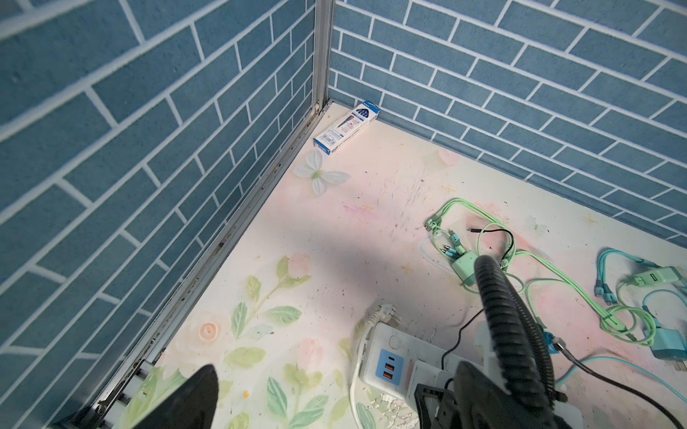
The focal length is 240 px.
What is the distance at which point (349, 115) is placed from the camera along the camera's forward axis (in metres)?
0.573

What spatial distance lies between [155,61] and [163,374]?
0.348 m

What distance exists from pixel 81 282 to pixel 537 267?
69.9 centimetres

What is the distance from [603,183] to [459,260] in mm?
430

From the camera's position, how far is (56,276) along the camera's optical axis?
0.744 ft

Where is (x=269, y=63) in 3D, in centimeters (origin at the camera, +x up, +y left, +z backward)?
(27.1, 10.9, -40.6)

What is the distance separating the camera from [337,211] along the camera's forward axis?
0.469m

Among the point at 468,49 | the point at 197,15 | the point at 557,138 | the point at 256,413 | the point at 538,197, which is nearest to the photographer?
the point at 197,15

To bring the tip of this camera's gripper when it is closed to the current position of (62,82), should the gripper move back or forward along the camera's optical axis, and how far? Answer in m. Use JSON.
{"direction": "forward", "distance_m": 0.086}

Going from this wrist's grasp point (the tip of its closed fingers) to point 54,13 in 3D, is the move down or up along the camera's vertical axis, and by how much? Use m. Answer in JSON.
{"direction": "up", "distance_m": 0.192}

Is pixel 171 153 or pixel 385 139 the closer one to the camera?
pixel 171 153

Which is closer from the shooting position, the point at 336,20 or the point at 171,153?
the point at 171,153

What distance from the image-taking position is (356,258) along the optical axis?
429 mm

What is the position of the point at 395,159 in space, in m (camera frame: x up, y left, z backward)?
(0.161, -0.141, -0.551)

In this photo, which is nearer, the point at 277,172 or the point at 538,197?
the point at 277,172

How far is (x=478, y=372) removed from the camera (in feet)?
0.274

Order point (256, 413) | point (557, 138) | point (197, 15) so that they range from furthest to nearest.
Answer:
point (557, 138), point (256, 413), point (197, 15)

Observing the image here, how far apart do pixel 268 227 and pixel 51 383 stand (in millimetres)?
306

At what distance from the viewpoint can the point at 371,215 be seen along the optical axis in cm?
47.5

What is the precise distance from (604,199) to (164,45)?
0.872 m

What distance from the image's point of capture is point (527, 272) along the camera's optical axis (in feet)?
1.510

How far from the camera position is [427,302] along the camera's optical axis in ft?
1.342

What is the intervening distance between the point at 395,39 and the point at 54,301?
64.9cm

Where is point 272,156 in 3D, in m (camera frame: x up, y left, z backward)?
(0.167, 0.144, -0.552)

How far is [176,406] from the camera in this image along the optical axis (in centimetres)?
7.2

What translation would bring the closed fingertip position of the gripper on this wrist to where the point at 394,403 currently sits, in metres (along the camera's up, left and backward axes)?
(-0.171, -0.087, -0.245)

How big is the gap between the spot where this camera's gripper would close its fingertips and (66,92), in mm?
270
